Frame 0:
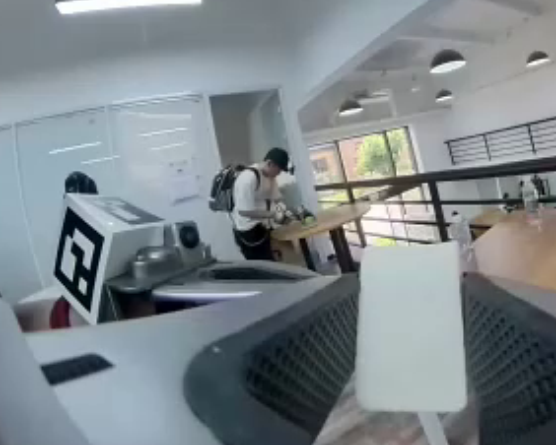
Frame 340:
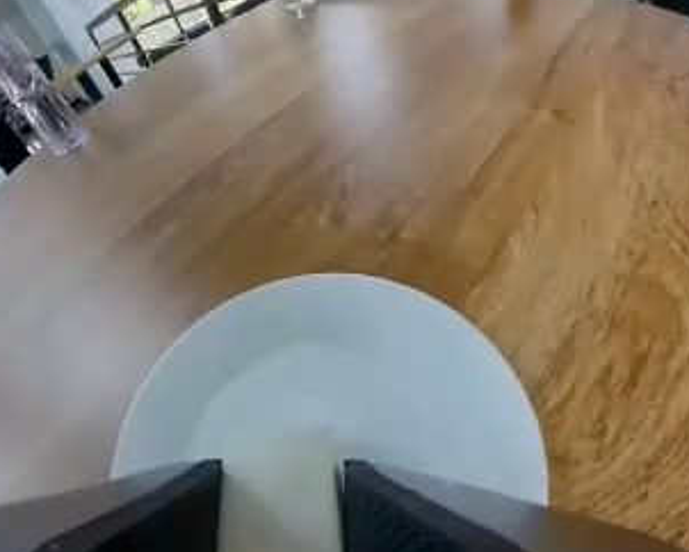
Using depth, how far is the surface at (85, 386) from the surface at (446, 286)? 0.19 m
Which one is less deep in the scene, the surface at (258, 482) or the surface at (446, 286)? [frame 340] the surface at (258, 482)
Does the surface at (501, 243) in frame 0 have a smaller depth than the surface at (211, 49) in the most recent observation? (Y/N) N
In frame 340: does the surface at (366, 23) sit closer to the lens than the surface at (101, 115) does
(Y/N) Y
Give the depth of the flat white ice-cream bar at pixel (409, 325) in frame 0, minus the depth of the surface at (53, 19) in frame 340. -1.80 m
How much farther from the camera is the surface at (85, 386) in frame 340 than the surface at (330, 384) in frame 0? 0.03 m
